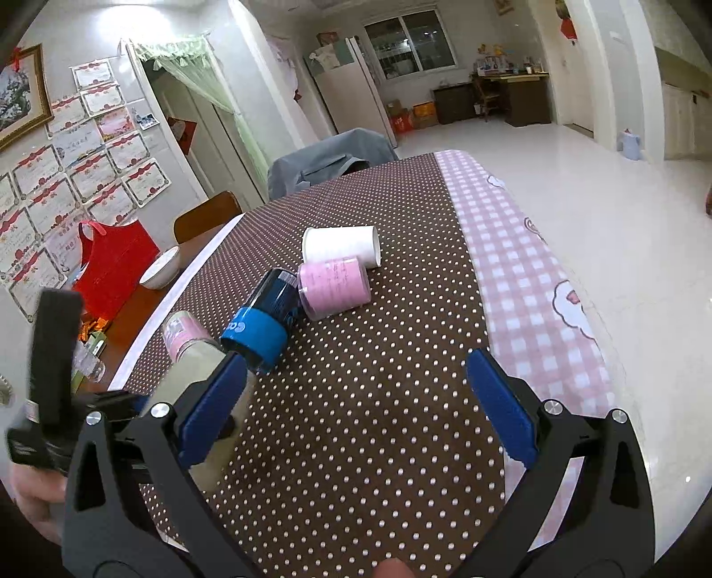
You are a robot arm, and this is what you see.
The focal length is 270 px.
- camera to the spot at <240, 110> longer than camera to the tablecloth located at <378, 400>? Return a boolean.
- True
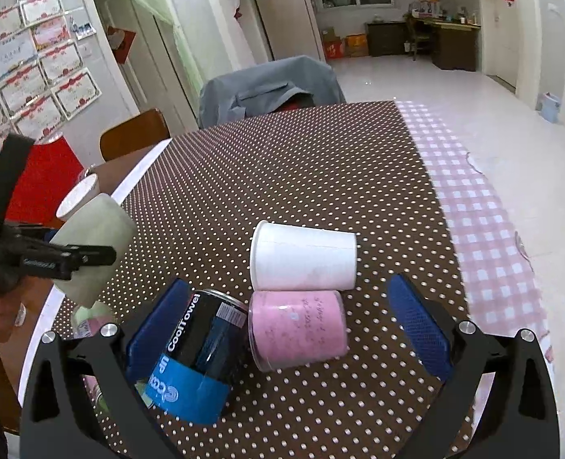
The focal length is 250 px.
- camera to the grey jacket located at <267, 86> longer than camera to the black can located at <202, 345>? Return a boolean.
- True
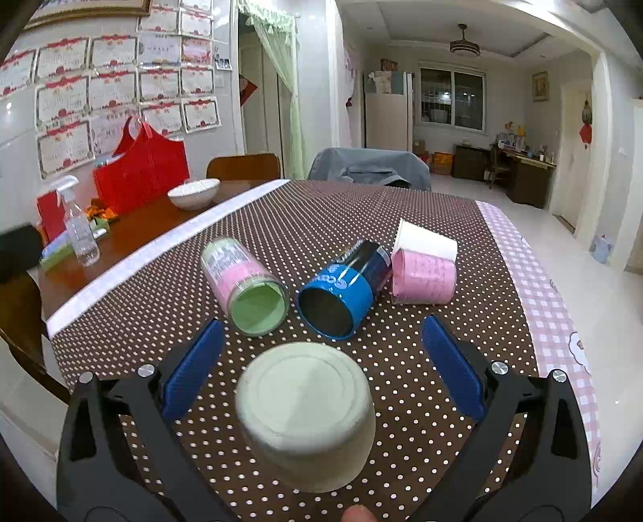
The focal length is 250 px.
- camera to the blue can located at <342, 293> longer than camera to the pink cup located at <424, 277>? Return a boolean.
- False
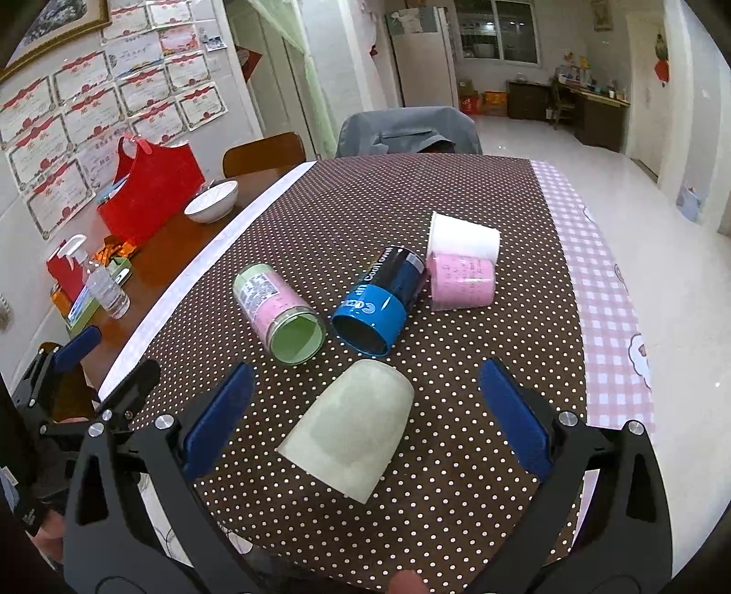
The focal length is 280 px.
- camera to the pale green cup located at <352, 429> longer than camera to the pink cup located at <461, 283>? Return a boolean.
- False
